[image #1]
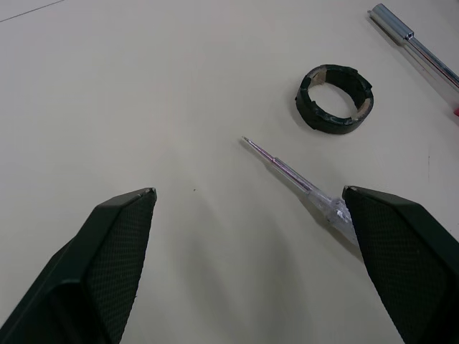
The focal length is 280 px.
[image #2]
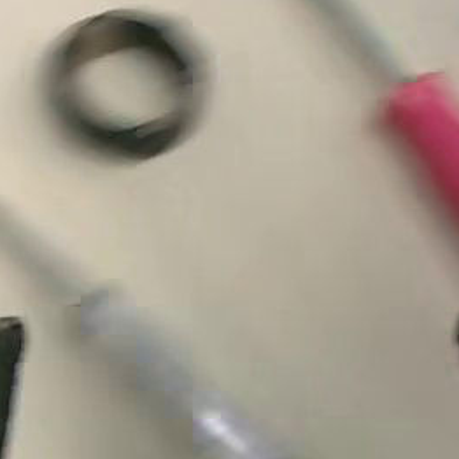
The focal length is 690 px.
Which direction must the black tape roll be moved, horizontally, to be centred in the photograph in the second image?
right
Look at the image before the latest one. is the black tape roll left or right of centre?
right
